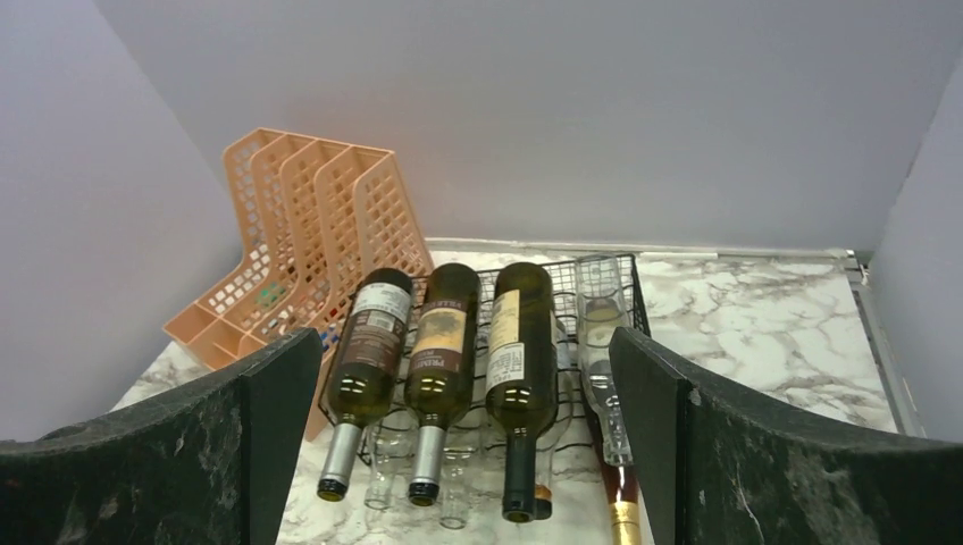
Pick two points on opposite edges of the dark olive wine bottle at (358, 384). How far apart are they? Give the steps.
True size ≈ 7.0 cm
Edges: (329, 377), (392, 392)
Size in pixels = sqrt((392 - 329)^2 + (392 - 377)^2) = 65 px
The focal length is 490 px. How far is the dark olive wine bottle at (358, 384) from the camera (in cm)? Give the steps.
Distance = focal length * true size / size in pixels = 490 * 7.0 / 65 = 52.8 cm
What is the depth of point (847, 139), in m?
0.642
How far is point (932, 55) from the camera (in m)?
0.556
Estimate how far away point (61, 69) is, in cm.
75.5
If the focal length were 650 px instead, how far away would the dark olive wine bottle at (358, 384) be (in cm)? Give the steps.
Distance = focal length * true size / size in pixels = 650 * 7.0 / 65 = 70.0 cm
